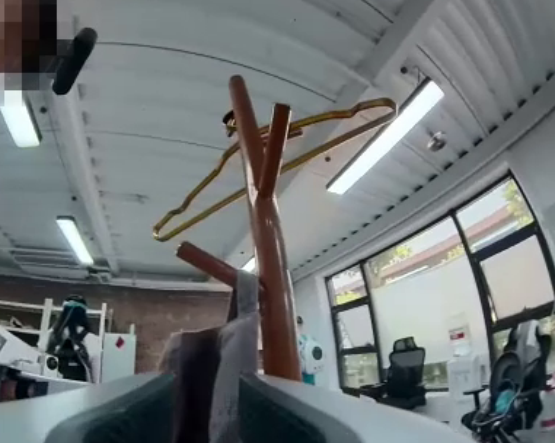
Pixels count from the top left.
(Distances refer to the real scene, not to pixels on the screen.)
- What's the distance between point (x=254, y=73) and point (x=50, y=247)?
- 3.99 meters
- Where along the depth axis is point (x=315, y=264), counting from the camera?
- 4.50 meters
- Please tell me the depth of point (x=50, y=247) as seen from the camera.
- 2.43 meters
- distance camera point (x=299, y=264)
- 4.70 meters
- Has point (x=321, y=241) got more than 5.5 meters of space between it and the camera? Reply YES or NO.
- NO
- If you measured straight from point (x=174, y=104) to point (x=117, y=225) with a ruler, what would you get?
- 1.93 meters
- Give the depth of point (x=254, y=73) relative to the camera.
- 1.49 meters
